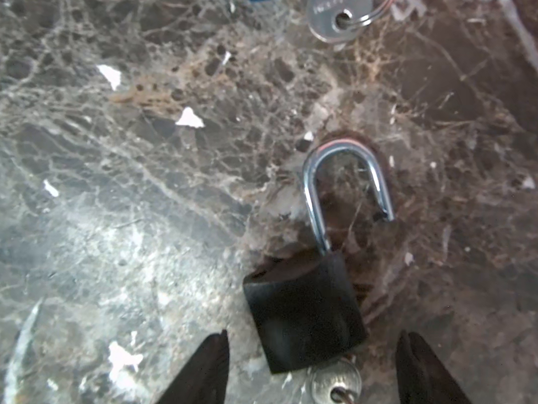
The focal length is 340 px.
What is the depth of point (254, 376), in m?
0.11
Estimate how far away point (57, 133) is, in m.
0.11
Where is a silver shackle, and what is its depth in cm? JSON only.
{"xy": [338, 145], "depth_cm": 10.7}
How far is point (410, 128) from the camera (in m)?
0.11
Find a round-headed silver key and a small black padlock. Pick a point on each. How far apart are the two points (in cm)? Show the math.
Round-headed silver key: at (332, 376), depth ≈ 11.3 cm
Small black padlock: at (299, 291), depth ≈ 9.5 cm
Difference in the image plane ≈ 3.5 cm
Depth difference = 11.3 - 9.5 = 1.8 cm
Distance = √(difference in the image plane² + depth difference²) = √(3.5² + 1.8²) = 3.9 cm
